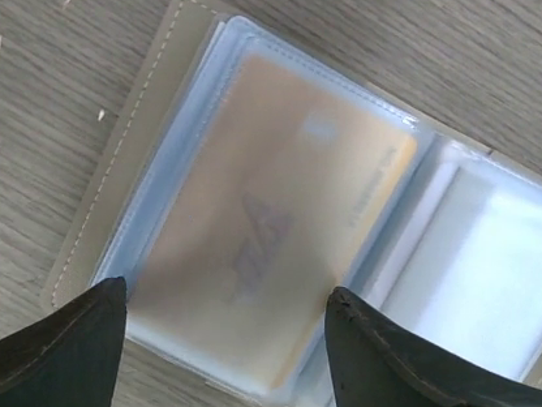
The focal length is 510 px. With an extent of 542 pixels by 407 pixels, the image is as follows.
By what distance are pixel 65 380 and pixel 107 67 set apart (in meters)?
0.090

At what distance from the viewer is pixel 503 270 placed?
0.534 ft

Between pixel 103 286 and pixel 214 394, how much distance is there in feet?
0.182

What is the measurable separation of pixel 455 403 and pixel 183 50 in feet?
0.385

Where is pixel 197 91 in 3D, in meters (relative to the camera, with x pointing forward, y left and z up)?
(0.148, 0.022, 0.032)

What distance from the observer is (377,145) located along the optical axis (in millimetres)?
155

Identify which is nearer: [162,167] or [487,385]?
[487,385]

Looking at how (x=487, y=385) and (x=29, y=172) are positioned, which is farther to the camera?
(x=29, y=172)

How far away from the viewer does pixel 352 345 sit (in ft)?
0.388

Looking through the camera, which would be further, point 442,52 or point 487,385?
point 442,52

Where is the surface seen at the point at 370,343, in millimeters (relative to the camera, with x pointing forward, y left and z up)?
(103, -20, -28)

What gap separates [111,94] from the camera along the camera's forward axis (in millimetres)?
147

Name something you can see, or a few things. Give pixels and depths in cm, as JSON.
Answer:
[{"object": "yellow-orange credit card", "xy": [270, 211], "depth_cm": 15.3}, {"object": "small folding card holder", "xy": [491, 268], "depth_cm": 16.2}]

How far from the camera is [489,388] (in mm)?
77

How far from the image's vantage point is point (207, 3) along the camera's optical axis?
0.480ft

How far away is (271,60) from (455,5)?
0.055 meters

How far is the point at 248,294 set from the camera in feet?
0.503

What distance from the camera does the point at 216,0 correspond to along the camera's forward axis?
14.7cm
